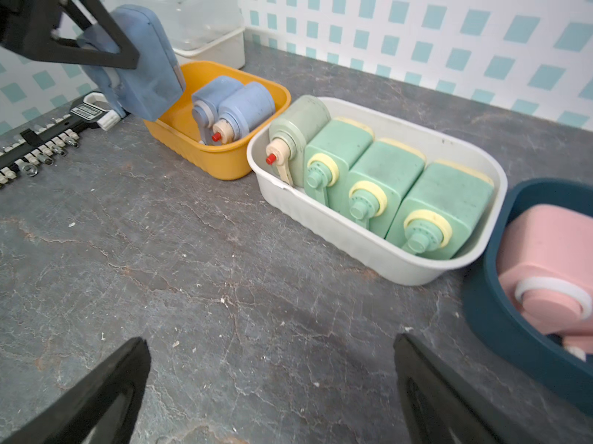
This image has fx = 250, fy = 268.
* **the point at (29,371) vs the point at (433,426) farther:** The point at (29,371)
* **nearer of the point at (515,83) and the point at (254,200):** The point at (254,200)
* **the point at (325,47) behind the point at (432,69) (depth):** 83 mm
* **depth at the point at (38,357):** 213 mm
